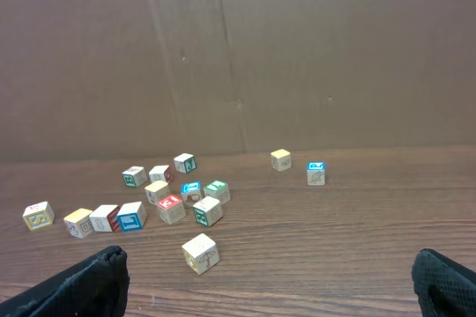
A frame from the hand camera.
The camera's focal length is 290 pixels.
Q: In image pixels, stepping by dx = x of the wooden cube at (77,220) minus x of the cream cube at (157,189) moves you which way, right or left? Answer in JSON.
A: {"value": "left"}
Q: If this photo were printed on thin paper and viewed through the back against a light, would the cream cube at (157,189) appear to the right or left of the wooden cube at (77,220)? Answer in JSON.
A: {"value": "left"}
